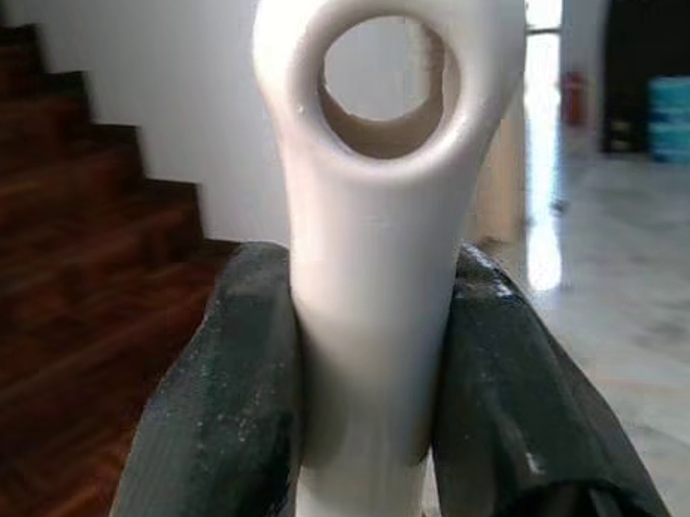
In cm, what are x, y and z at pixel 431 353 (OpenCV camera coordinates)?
(1.0, 1.2, 7.5)

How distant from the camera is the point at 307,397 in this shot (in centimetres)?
7.8

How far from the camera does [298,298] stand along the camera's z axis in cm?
7.3

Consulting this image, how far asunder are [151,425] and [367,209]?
3.1 centimetres

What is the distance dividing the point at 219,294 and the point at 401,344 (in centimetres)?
2.4

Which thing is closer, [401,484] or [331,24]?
[331,24]

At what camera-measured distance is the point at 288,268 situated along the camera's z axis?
0.077m

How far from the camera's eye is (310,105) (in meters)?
0.062

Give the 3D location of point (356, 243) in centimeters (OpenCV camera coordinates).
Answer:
(0.1, -0.2, 6.6)

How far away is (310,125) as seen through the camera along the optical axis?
62 millimetres

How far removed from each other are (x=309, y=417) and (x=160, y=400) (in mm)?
22

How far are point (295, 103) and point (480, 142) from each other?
21mm

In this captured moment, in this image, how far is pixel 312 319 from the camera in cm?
7.3

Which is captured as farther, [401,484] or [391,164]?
[401,484]

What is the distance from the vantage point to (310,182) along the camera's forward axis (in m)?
0.065

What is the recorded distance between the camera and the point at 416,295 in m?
0.068
